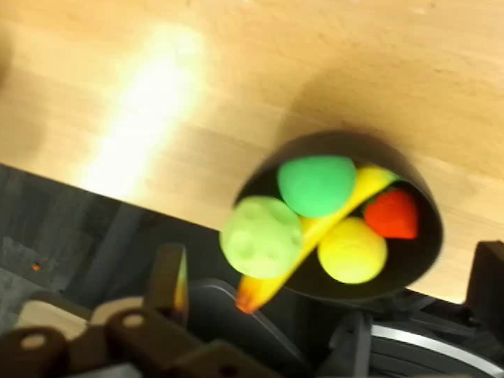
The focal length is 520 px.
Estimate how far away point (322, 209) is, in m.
0.398
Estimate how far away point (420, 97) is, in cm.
37.6
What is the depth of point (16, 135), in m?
0.499
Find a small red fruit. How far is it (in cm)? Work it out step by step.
Pixel: (393, 214)
Endpoints: (363, 213), (417, 213)
Size in the image = 417 - 363 = 54 px
Physical size ≈ 4.5 cm
Distance from the camera = focal length × physical size / size in the image = 520 × 4.5 / 54 = 43.3 cm
